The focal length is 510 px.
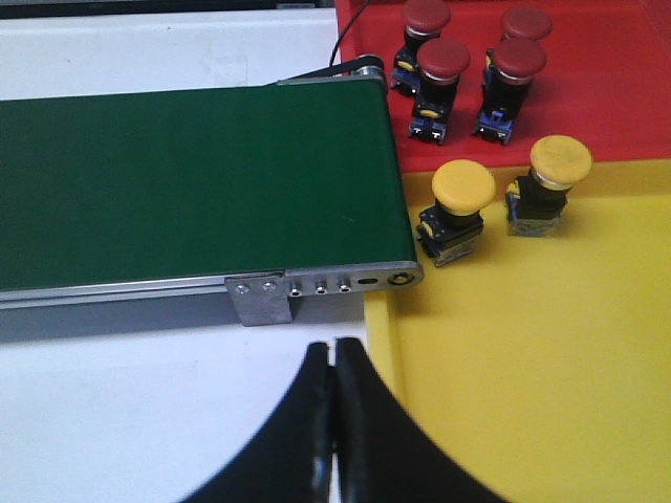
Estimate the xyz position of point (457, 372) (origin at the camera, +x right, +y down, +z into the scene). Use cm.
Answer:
(8.0, 8.5, 32.9)

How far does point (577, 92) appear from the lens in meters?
0.458

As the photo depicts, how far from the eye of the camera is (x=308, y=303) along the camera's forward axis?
1.178ft

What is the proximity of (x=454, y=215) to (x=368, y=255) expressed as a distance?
2.46 inches

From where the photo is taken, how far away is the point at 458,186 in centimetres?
31.0

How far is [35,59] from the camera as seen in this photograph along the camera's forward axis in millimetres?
487

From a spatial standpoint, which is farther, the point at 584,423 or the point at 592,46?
the point at 592,46

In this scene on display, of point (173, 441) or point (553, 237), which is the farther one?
point (553, 237)

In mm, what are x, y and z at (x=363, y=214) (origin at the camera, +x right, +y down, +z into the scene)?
(19, -15, 310)

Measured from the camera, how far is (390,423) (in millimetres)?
79

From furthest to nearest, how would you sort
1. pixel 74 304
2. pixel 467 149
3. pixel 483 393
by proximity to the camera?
pixel 467 149, pixel 483 393, pixel 74 304

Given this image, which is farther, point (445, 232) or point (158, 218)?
point (445, 232)

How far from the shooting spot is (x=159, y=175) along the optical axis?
12.83 inches

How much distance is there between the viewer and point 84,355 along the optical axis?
340 mm

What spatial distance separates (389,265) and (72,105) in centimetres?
24.4

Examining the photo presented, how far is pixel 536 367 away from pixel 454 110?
0.228 meters

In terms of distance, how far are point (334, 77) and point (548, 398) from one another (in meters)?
0.258

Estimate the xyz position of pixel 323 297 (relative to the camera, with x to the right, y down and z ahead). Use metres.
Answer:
(-0.006, 0.040, 0.361)

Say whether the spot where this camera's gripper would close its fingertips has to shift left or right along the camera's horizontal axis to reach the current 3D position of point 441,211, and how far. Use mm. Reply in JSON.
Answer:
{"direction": "right", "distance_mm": 67}

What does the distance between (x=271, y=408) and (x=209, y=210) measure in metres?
0.128

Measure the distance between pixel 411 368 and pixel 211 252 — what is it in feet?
0.479

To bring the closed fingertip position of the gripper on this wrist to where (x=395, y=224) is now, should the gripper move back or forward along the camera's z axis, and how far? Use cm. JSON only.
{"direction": "forward", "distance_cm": 18.9}

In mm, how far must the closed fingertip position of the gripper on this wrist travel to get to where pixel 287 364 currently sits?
228

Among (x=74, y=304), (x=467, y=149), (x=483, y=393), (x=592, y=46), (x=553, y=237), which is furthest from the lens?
(x=592, y=46)

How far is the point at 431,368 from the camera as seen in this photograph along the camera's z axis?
331mm

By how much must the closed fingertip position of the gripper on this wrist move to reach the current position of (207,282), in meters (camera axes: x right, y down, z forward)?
(-0.074, -0.008, 0.176)

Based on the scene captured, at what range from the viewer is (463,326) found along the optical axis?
1.131 ft
